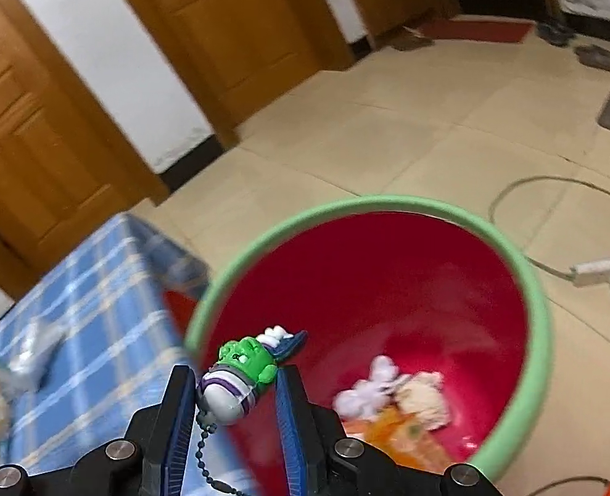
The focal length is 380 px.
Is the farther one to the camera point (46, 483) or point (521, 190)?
point (521, 190)

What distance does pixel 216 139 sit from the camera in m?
1.831

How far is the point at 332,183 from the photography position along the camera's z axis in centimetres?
132.4

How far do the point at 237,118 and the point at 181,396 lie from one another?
2.141m

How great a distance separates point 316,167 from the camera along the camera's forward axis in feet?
4.738

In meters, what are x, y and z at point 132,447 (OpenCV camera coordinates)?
(-0.037, 0.045, 0.070)

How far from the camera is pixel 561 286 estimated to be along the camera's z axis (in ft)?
2.335

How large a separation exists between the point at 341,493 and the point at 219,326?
231 mm

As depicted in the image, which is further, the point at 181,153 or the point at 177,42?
the point at 181,153

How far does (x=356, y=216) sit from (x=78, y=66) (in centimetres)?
160.6

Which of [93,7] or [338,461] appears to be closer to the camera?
[338,461]

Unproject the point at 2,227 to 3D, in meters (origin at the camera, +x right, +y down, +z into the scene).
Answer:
(-1.597, -0.147, 1.567)

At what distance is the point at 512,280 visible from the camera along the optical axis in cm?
20.7

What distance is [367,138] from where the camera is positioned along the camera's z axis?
1451 mm

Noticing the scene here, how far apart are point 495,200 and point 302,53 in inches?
64.67

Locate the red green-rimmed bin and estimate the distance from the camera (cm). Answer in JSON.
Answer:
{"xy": [537, 350], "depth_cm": 15.5}

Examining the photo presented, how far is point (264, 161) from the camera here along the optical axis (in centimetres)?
164.5

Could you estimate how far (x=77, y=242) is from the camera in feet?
6.011
